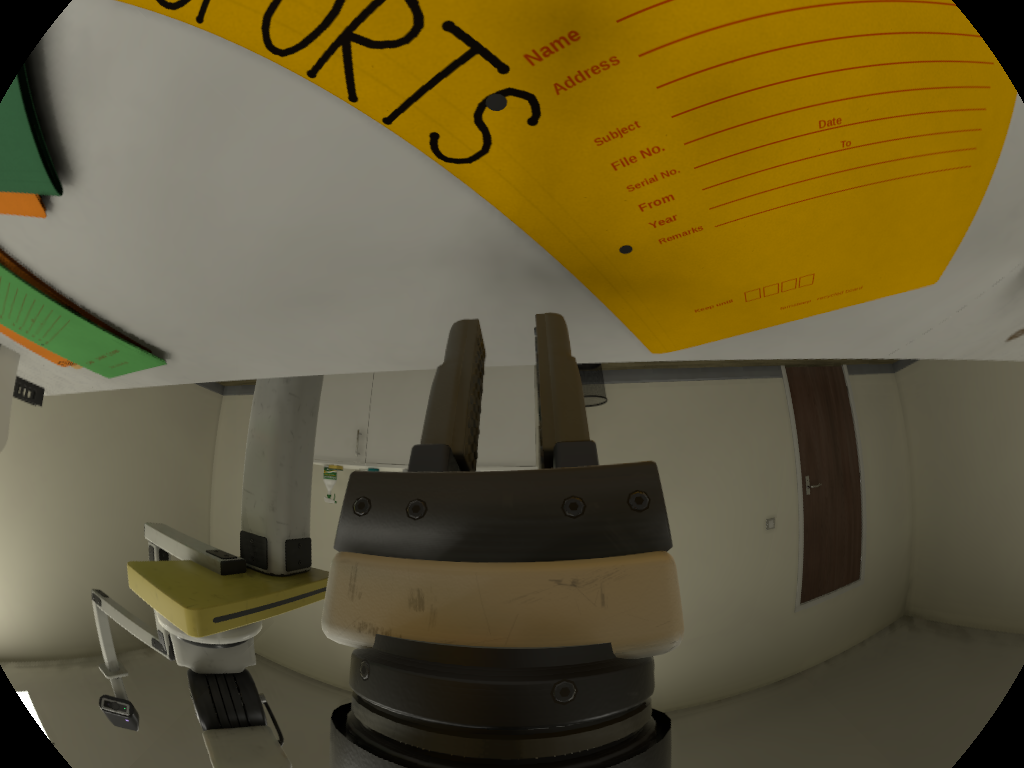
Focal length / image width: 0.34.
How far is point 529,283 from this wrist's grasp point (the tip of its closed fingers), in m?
0.062

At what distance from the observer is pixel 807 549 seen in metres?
1.866

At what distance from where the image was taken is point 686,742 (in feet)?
3.977

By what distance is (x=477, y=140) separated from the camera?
9.0 cm

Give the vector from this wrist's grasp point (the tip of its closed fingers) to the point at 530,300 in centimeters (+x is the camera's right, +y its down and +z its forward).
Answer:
(1.1, -2.9, 6.7)

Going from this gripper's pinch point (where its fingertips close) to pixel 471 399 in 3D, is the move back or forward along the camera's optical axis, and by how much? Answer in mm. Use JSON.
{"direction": "back", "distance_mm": 28}

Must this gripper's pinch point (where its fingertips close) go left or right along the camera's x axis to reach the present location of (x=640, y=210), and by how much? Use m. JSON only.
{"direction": "right", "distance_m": 0.050}

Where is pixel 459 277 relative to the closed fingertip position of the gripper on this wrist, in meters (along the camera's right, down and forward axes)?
(-0.026, -0.036, 0.045)

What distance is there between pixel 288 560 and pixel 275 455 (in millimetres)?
138

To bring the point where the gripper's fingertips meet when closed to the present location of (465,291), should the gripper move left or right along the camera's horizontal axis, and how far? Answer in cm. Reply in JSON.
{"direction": "left", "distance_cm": 2.4}

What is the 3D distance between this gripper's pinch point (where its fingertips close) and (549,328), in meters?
0.020

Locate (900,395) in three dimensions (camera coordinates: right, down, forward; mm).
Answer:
(4018, 119, 2026)

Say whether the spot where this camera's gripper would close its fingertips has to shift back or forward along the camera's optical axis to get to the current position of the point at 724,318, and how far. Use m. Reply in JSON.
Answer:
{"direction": "forward", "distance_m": 0.065}

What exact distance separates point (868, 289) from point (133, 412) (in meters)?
3.797

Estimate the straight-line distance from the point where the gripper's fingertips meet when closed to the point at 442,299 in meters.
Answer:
0.081

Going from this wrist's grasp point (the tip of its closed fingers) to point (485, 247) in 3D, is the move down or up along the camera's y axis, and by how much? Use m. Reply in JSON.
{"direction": "up", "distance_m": 0.043}

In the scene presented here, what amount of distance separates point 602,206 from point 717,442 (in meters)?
2.629

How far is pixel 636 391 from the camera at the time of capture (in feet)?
7.982

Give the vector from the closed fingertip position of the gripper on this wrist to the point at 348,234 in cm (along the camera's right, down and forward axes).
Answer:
(-7.2, -4.8, 0.7)

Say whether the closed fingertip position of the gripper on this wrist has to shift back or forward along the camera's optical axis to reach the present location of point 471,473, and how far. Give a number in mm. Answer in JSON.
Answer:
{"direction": "back", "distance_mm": 57}
